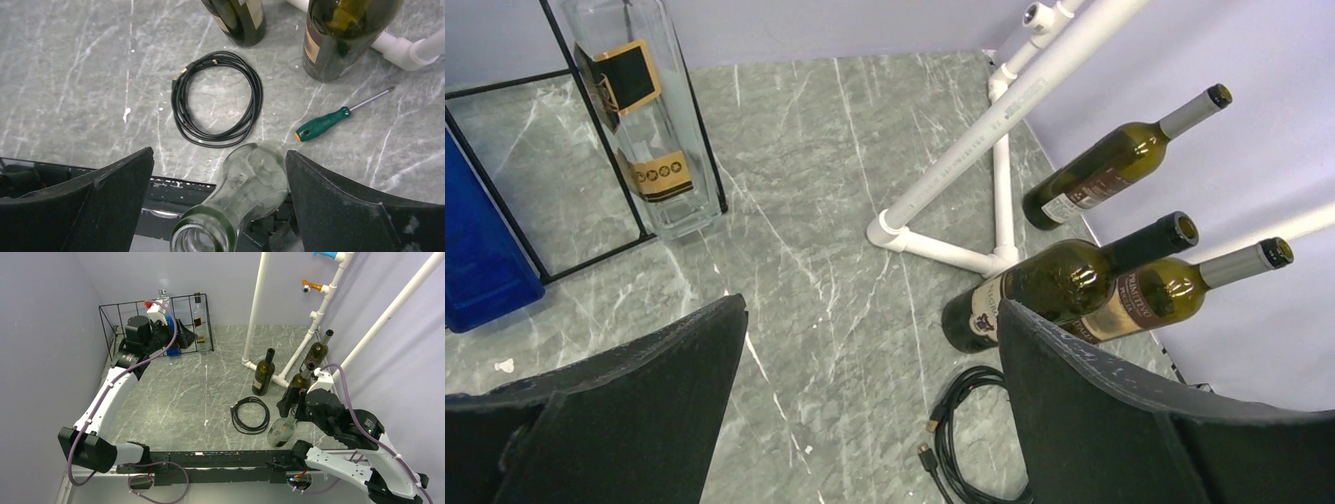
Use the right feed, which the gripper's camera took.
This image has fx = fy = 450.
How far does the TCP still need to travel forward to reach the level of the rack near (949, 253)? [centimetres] Around 28.6 cm
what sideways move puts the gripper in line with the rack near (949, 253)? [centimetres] 8.0 cm right
